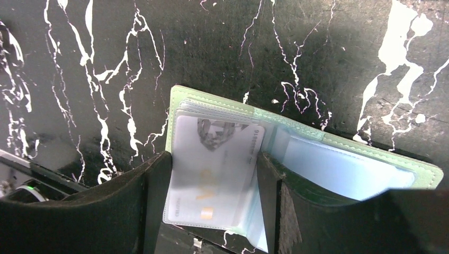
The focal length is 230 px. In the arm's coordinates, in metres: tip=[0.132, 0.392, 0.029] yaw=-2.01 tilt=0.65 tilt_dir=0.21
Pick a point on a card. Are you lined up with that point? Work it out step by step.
Card: pixel (215, 145)
Where the gripper would land, going straight down: (213, 156)
Offset right in the picture: about 0.001 m
Offset up in the picture: about 0.007 m
Picture right, in the arm's axes = (cos(yaw), sin(yaw)) = (cos(-2.01), sin(-2.01)) = (-0.425, -0.905)
Picture up, in the arm's axes = (-sin(yaw), cos(yaw)) = (0.905, -0.425)
Move = offset right * picture right + offset up * picture up = 0.001 * (-0.425, -0.905) + 0.007 * (0.905, -0.425) = (0.006, -0.004) m
New position = tip + move = (0.132, 0.392) + (0.006, -0.004) = (0.138, 0.388) m
Distance to move = sqrt(0.006^2 + (-0.004)^2) = 0.007 m
Lined up (within 0.02 m)? 0.007 < 0.02, so yes
